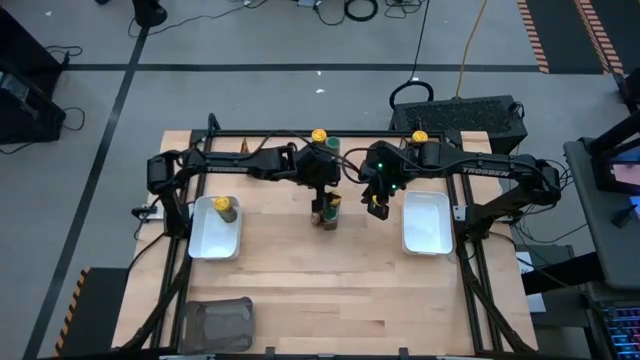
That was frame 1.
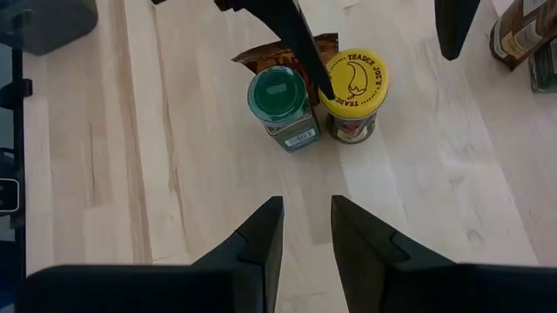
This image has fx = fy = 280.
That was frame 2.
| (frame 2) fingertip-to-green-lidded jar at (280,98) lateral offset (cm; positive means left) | 1.0 |
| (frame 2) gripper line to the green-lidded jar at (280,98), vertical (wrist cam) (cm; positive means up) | 2.3 |
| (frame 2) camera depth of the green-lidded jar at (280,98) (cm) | 20.6 |
